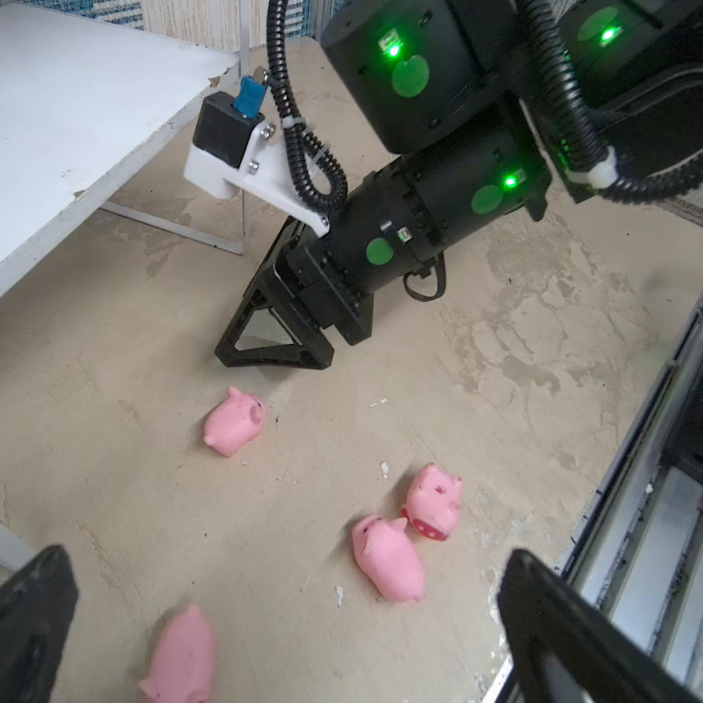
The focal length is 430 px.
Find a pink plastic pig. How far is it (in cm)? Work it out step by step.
Location: (178, 680)
Endpoints: (152, 662), (213, 668)
Size in pixels = sqrt((213 - 152)^2 + (668 - 662)^2) = 61 px
True size: about 3.0 cm
Depth = focal length * true size / size in pixels = 430 * 3.0 / 61 = 21.1 cm
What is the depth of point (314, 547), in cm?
26.3
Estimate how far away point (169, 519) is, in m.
0.267
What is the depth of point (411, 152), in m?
0.209
